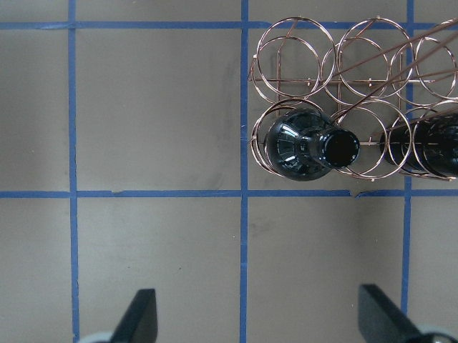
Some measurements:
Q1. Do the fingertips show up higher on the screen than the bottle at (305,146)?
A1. No.

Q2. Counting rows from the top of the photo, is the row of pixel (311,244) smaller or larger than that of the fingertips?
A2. Smaller.

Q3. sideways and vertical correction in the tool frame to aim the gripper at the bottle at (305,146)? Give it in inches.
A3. 2.0 in right and 2.7 in up.

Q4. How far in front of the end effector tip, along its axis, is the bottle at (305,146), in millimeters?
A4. 123 mm.

